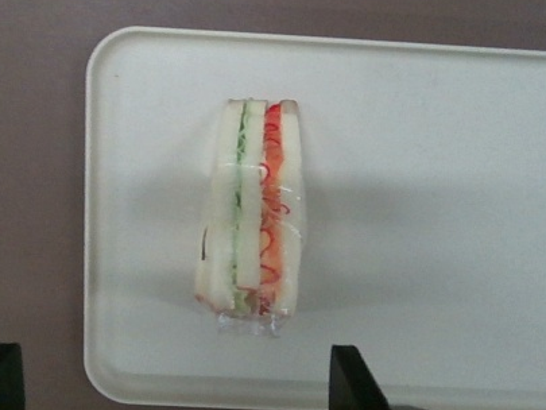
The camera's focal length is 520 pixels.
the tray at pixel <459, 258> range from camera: 385 mm
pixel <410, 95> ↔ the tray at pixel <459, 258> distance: 121 mm
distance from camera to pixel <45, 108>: 335 mm
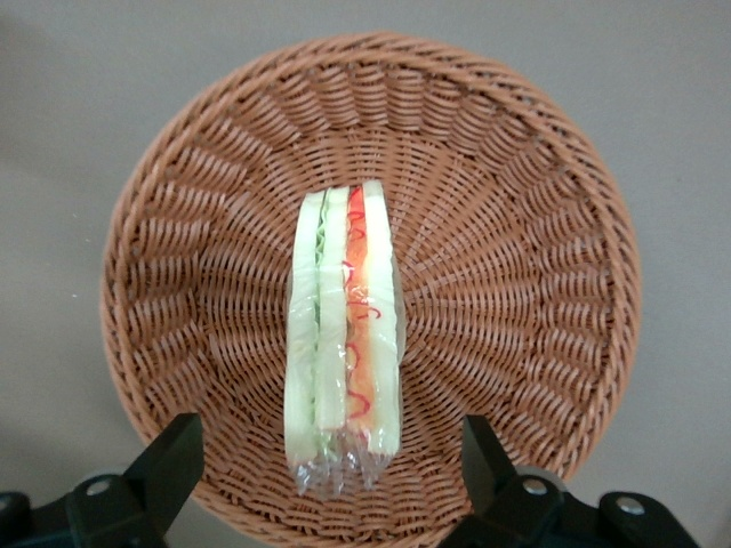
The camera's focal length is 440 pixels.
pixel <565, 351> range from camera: 266 mm
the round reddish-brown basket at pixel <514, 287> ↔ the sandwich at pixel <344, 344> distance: 140 mm
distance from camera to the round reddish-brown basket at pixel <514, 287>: 279 mm
